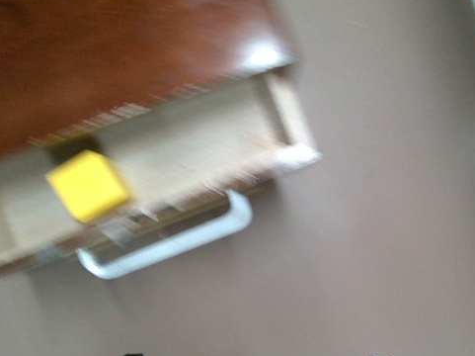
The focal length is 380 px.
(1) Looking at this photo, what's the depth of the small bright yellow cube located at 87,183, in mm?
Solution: approx. 353mm
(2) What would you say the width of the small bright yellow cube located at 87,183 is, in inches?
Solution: approx. 2.1in
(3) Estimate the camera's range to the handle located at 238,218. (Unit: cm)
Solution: approx. 48.9cm
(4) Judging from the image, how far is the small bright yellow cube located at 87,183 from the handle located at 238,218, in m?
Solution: approx. 0.186m
